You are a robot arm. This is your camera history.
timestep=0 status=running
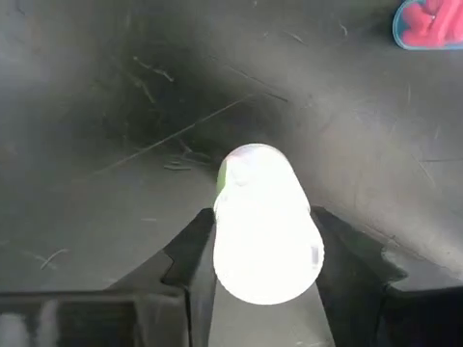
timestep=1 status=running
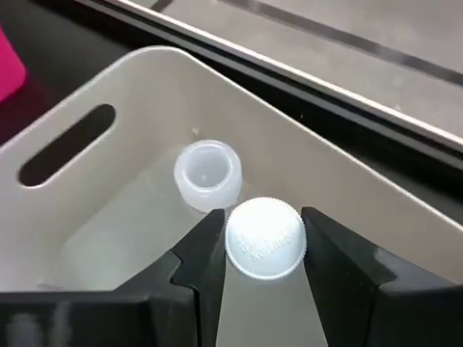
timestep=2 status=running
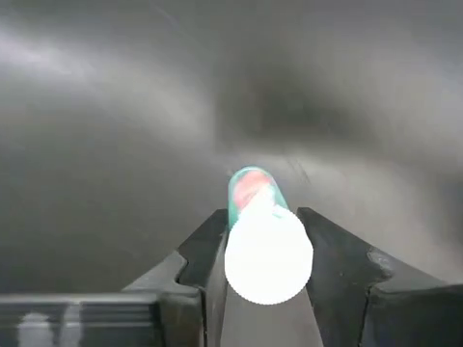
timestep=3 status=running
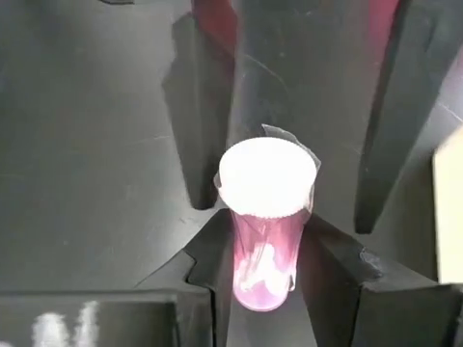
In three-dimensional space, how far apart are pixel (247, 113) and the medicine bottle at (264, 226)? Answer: around 22.1 centimetres
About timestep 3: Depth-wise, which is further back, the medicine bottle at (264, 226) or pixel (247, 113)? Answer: pixel (247, 113)
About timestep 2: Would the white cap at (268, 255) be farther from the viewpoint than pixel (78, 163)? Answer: no
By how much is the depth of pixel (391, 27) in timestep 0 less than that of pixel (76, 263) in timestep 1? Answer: 5.9 centimetres
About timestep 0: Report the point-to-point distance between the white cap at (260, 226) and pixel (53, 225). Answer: around 11.2 centimetres
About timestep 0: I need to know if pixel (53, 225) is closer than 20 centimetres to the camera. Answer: yes
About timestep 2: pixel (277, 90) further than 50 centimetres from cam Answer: no
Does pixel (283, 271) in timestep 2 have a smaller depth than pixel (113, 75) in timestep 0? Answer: yes
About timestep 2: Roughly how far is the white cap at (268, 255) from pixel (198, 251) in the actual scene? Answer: around 2.0 centimetres
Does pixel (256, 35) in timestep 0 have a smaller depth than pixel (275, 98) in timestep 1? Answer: yes
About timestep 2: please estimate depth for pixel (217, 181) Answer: around 24.1 centimetres
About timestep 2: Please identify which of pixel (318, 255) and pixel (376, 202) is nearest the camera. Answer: pixel (318, 255)
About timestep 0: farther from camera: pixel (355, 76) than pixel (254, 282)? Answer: yes
